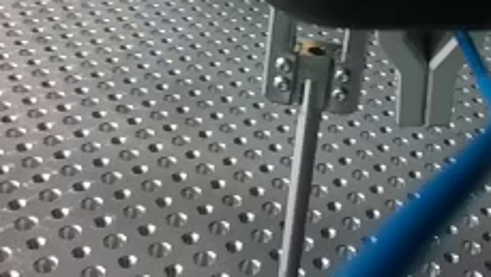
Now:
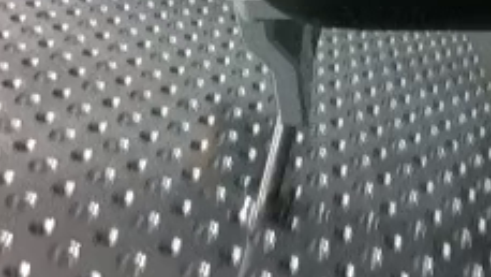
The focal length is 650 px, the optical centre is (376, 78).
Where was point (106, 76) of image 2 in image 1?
[162, 172]
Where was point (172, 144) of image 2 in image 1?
[207, 248]
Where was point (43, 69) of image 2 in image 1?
[110, 169]
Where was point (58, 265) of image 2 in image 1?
out of view
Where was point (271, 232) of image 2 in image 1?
out of view
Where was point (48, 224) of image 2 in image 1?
out of view
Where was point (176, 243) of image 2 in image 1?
out of view
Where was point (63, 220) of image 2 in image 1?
out of view
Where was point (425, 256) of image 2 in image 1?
out of view
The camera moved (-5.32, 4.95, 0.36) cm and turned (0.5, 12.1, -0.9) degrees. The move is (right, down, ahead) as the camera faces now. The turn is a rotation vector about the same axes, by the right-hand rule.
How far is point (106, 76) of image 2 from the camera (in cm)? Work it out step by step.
Match in image 1: (162, 172)
Lens distortion: small
Corrected for the turn = (162, 172) rotated by (-0.5, -12.1, 0.9) degrees = (-6, 183)
Disparity in x = -6 - 106 = -112 px
Pixels from centre = -6 - 376 = -382 px
Depth = (focal length × move right - pixels from centre × move ahead) / disparity = (650 × (-5.32) - (-382) × 0.36) / (-112) = (-3458 - (-137.52)) / (-112) = -3320.48 / (-112) = 29.6 cm
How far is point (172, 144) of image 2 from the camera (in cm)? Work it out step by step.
Match in image 1: (207, 248)
Lens distortion: small
Corrected for the turn = (207, 248) rotated by (-0.5, -12.1, 0.9) degrees = (46, 265)
Disparity in x = 46 - 172 = -126 px
Pixels from centre = 46 - 376 = -330 px
Depth = (focal length × move right - pixels from centre × move ahead) / disparity = (650 × (-5.32) - (-330) × 0.36) / (-126) = (-3458 - (-118.8)) / (-126) = -3339.2 / (-126) = 26.5 cm
